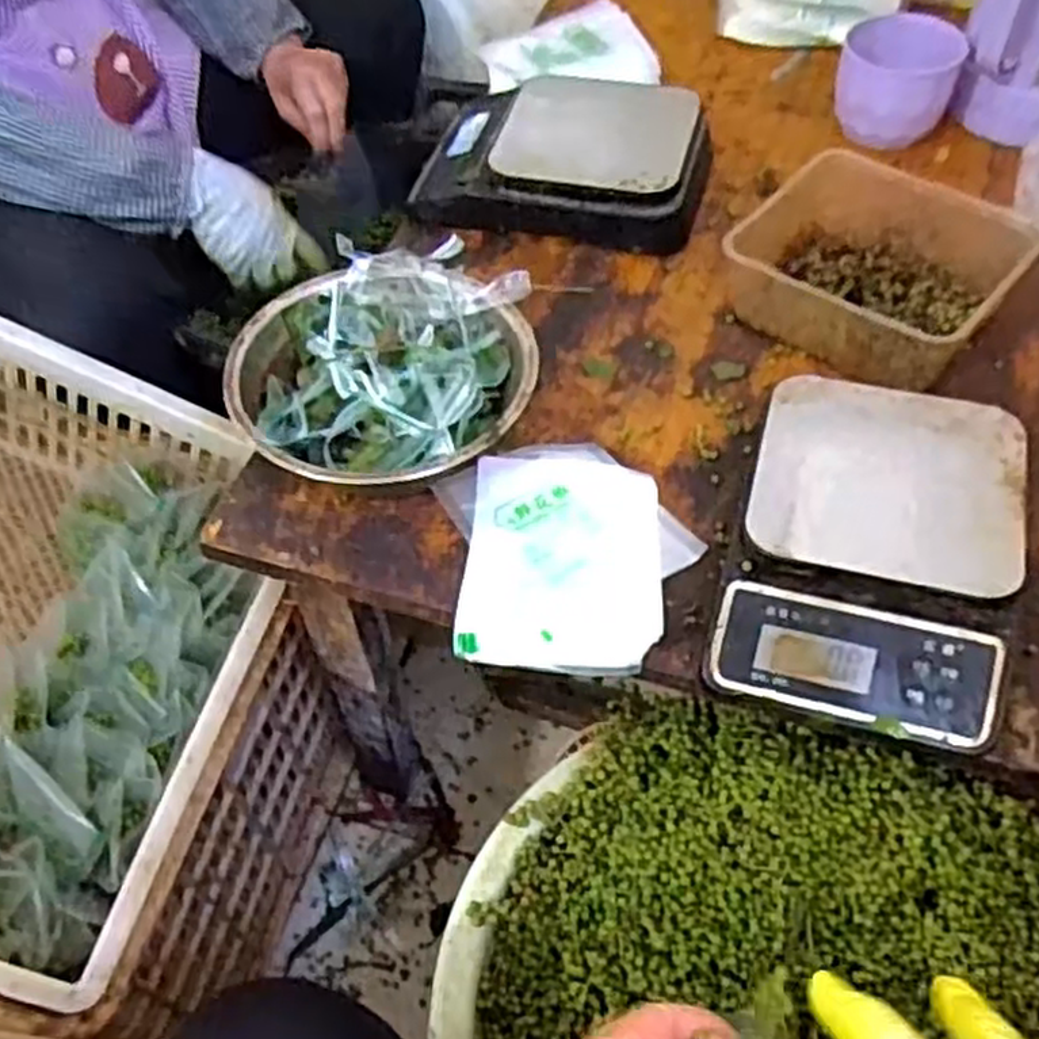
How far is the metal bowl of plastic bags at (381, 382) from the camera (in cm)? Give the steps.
Endpoints: (223, 369), (540, 369)
Actual size ≈ 20.5 cm
Apparent size = 540 - 223 = 317 px
Focal length ≈ 980 px
Distance from the camera = focal length × actual size / apparent size = 980 × 20.5 / 317 = 63.4 cm
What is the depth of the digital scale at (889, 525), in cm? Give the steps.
Endpoints: (921, 394), (843, 725)
Actual size ≈ 19.2 cm
Apparent size = √((921 - 843)² + (725 - 394)²) = 340 px
Distance from the camera = focal length × actual size / apparent size = 980 × 19.2 / 340 = 55.3 cm
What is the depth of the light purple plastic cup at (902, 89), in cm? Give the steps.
Endpoints: (901, 12), (901, 149)
Actual size ≈ 11.2 cm
Apparent size = 149 - 12 = 137 px
Distance from the camera = focal length × actual size / apparent size = 980 × 11.2 / 137 = 80.1 cm
